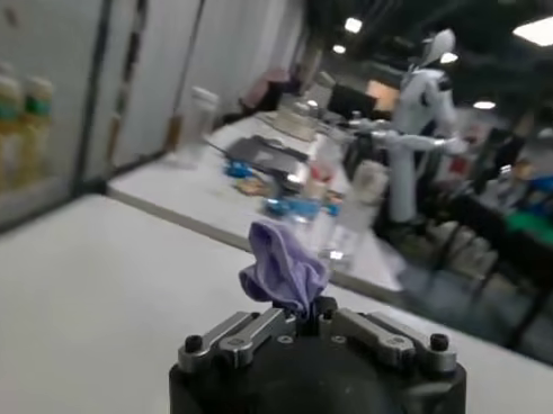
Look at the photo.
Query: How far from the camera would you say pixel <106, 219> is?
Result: roughly 57.3 cm
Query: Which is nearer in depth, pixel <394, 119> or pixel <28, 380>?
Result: pixel <28, 380>
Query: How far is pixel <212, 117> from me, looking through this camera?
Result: roughly 92.1 cm
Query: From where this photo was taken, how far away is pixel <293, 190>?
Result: roughly 100.3 cm
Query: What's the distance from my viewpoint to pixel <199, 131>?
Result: roughly 91.8 cm
